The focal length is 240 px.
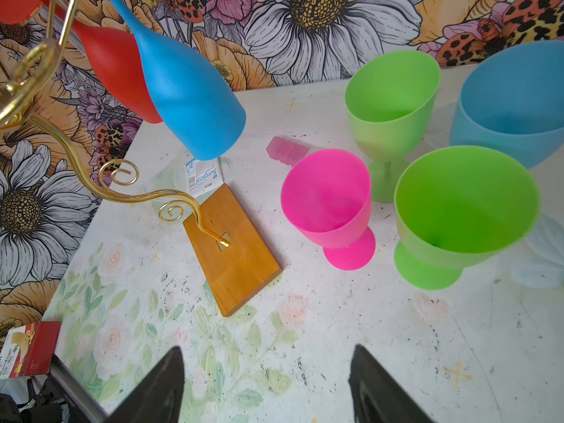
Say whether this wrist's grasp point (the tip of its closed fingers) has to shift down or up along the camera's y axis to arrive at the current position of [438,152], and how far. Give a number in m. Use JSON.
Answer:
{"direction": "up", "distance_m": 0.098}

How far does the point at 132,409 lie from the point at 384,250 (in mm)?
337

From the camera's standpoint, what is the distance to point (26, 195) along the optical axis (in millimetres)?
547

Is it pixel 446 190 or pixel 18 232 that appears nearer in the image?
pixel 446 190

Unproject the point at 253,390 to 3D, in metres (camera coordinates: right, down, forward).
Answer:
(-0.041, 0.243, 0.333)

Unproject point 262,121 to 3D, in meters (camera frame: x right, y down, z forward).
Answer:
(-0.046, -0.185, 0.533)

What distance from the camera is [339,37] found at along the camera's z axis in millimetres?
453

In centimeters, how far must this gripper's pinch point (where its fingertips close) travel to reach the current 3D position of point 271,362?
29.0

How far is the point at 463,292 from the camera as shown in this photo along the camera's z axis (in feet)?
0.967

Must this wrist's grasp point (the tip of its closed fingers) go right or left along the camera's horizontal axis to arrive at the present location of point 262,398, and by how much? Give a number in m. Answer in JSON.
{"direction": "left", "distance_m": 0.022}

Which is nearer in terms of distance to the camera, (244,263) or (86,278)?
(244,263)

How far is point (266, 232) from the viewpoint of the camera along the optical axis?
16.67 inches

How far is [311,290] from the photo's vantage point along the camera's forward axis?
35.7 centimetres

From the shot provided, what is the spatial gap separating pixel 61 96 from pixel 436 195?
0.863m

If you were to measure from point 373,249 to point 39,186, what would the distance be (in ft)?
2.586

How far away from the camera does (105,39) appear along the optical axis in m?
0.257

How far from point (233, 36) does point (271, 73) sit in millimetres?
106

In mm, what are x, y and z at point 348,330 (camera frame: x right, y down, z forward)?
(89, 150, 321)

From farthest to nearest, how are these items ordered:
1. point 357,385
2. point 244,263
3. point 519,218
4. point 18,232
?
1. point 18,232
2. point 244,263
3. point 519,218
4. point 357,385

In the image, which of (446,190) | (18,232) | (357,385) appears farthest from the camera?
(18,232)

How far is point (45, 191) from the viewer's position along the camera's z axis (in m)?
0.578

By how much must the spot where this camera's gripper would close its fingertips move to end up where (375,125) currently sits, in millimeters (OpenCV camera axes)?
(93, -130, 140)

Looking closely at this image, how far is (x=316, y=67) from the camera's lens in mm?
518

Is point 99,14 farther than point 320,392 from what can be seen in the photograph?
Yes

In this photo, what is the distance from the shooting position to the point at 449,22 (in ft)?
1.269

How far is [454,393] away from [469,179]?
0.217 meters

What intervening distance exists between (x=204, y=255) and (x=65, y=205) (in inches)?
19.70
